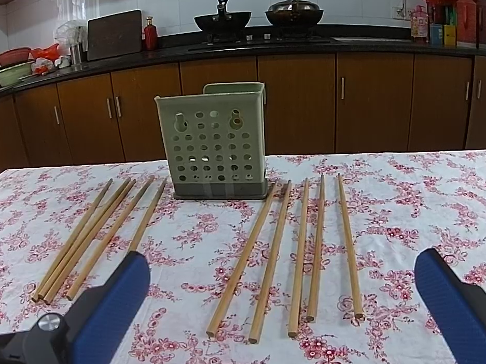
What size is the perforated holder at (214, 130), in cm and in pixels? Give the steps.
Actual size ~ 15.5 cm
Edge pixels: (209, 84), (213, 198)
Size in pixels = sqrt((213 - 209)**2 + (198 - 84)**2) = 114 px
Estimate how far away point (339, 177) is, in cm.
46.2
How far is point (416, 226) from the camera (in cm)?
34.6
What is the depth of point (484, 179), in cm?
45.0
